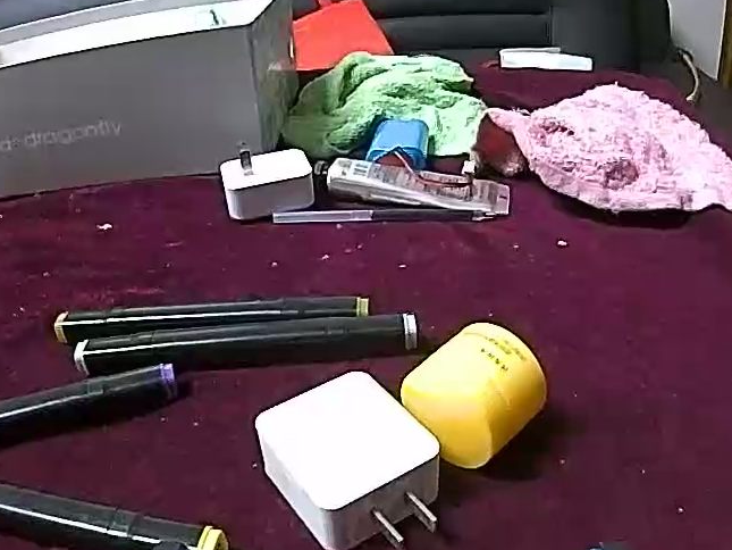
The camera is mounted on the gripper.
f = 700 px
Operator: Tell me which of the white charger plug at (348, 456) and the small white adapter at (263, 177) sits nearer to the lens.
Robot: the white charger plug
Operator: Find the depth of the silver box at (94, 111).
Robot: around 0.382 metres
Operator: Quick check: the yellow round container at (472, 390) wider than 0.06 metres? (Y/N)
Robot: N
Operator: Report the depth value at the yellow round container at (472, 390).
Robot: around 0.219 metres
